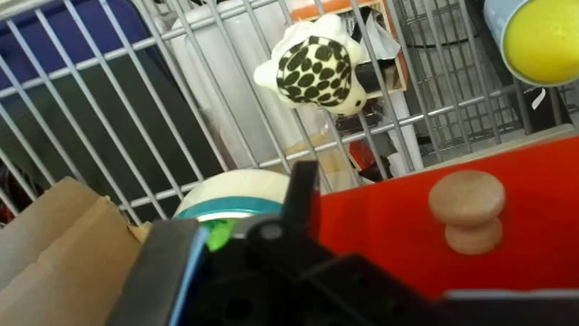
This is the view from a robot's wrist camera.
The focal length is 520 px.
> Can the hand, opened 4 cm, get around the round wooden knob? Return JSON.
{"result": true}
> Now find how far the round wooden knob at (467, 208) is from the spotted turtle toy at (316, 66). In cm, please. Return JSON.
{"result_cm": 15.6}
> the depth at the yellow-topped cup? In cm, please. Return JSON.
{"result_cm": 23.6}
